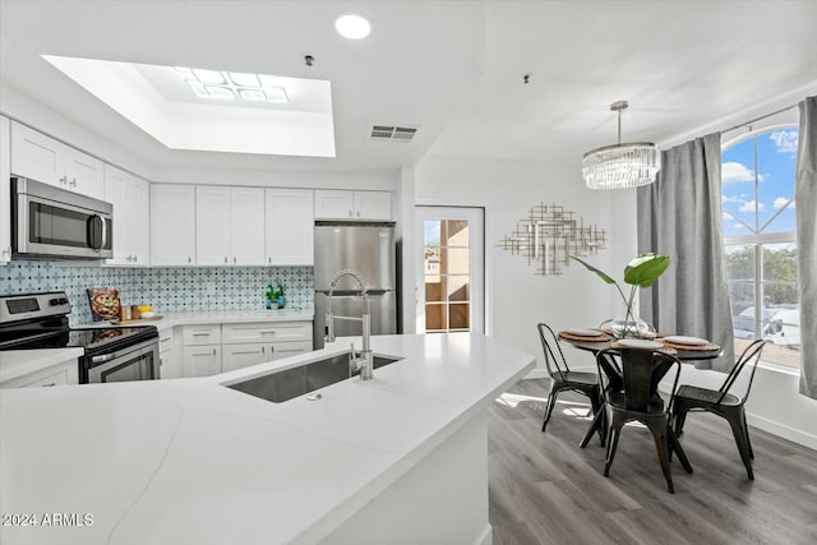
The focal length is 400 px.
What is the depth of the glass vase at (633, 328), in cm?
309.2
